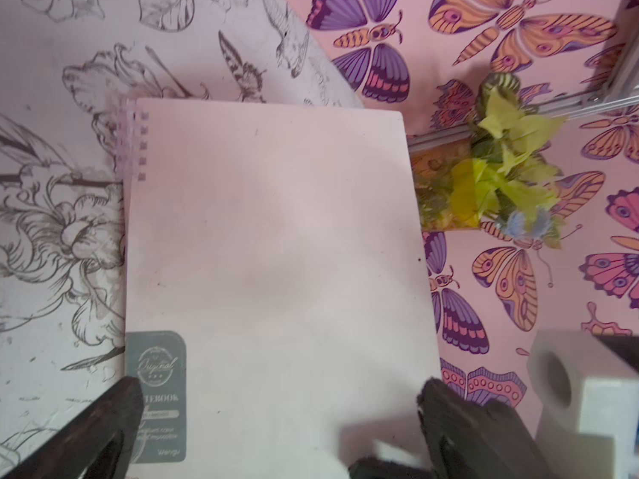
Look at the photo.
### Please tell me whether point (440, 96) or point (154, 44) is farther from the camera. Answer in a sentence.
I'd go with point (440, 96).

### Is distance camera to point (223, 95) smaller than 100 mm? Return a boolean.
False

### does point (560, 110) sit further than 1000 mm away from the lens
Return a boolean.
False

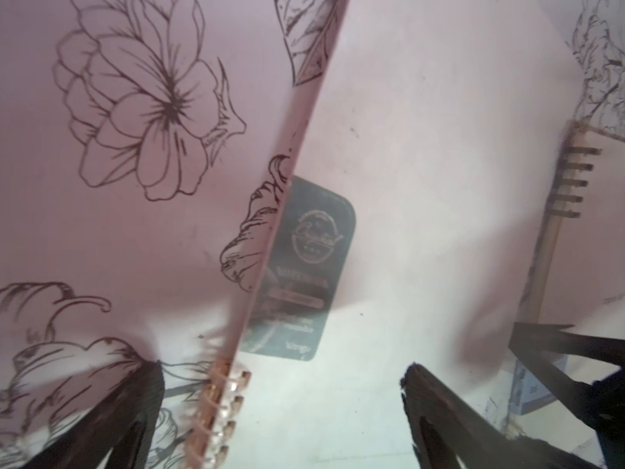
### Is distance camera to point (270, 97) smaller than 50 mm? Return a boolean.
False

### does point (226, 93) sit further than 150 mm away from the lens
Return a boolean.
False

